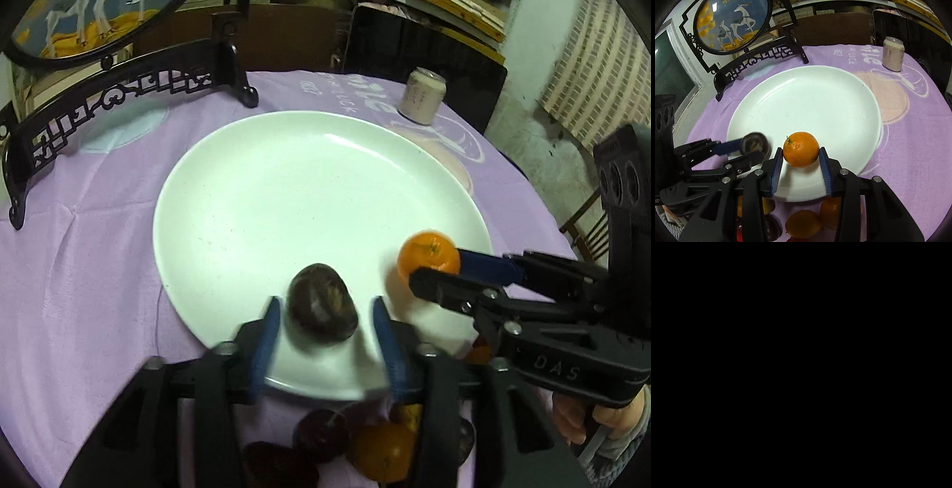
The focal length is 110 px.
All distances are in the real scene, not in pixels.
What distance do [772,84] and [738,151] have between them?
167 mm

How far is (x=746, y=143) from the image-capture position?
145 mm

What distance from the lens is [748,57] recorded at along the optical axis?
1.130 feet

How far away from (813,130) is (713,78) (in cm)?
139.6

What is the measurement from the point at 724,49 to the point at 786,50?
0.796 feet

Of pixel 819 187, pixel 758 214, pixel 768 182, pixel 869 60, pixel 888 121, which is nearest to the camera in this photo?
pixel 758 214

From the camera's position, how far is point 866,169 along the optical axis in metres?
0.12

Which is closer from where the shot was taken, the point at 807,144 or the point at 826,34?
the point at 807,144

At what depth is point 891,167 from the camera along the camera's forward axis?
0.354ft

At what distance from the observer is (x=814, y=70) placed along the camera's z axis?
23.4cm

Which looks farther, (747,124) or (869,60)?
(869,60)

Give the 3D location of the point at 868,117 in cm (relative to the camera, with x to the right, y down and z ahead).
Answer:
(9.3, -0.5, 14.0)

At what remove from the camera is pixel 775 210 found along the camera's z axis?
11.6 cm

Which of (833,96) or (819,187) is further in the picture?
(833,96)

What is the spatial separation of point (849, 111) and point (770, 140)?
13.8cm

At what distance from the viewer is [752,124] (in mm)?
214

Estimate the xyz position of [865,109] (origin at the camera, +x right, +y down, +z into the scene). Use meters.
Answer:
(0.096, -0.018, 0.152)

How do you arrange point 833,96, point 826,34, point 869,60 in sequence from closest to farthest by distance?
point 833,96 < point 869,60 < point 826,34

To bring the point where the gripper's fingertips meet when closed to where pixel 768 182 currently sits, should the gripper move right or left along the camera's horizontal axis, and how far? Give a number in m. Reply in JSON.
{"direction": "left", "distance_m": 0.025}

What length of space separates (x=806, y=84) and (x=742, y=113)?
0.497ft

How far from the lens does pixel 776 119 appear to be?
0.21 meters

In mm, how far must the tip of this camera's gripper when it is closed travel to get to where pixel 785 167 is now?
39

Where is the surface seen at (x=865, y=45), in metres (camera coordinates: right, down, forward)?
(0.269, -0.322, 0.351)

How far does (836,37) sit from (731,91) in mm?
900

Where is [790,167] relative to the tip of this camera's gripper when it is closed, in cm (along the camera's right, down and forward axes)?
(-1.7, 2.6, 1.5)

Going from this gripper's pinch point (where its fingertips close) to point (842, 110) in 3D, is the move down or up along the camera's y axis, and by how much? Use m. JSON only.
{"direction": "up", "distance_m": 0.056}

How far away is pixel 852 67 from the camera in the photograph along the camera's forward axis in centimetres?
26.2
